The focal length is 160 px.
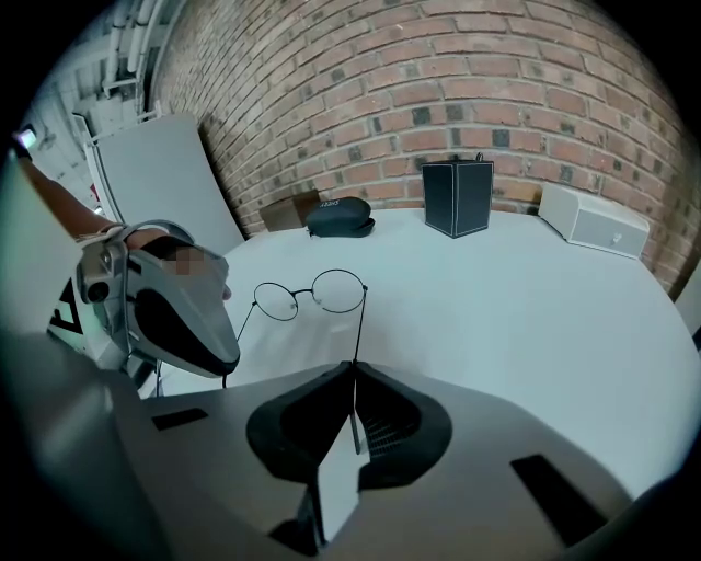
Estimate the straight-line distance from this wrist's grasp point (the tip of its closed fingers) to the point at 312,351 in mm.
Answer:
55

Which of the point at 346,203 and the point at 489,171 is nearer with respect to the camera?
the point at 489,171

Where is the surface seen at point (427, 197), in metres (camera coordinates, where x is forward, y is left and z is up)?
(0.265, -0.132, 0.152)

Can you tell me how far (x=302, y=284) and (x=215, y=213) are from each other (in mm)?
849

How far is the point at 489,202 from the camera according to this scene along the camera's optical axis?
0.708 feet

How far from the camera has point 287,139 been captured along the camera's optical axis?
17.21 inches

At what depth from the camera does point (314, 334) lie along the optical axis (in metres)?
0.164

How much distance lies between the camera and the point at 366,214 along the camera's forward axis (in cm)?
28.8

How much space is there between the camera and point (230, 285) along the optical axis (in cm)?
31.6

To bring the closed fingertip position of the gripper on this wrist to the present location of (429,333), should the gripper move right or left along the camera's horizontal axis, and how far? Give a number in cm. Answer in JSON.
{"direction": "right", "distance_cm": 7.3}

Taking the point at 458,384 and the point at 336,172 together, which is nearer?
the point at 458,384

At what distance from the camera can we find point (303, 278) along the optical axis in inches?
10.06

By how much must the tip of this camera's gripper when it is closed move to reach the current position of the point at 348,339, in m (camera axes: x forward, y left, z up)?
(0.044, -0.002, -0.001)

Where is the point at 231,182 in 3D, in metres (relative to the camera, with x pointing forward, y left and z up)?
(0.687, 0.659, 0.535)

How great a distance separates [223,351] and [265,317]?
11.3cm

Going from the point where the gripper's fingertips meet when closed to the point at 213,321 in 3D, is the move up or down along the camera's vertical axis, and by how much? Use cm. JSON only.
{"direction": "up", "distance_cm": 2.6}

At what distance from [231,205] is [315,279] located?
1.005 metres

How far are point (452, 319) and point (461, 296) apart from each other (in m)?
0.034

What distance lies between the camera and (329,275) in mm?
245

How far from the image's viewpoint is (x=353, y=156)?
405 millimetres

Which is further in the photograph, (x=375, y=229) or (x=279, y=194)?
(x=279, y=194)

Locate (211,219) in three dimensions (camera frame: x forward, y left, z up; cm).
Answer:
(66.1, 72.9, 31.9)

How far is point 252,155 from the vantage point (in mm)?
528

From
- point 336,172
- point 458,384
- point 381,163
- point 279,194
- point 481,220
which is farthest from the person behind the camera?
point 279,194

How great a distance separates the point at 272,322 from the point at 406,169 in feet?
1.500

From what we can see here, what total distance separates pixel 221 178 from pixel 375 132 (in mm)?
910

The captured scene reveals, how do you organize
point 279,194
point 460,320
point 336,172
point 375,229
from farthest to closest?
point 279,194
point 336,172
point 375,229
point 460,320
